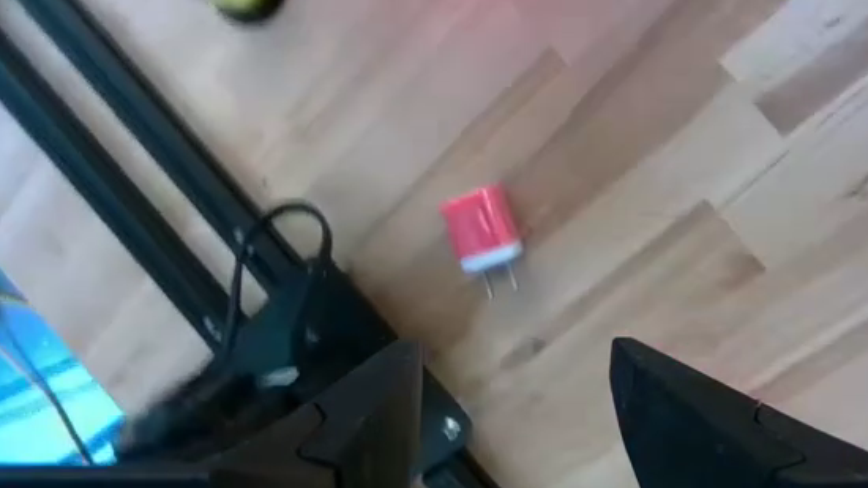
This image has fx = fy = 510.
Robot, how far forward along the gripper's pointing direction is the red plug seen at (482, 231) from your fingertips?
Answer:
132 mm
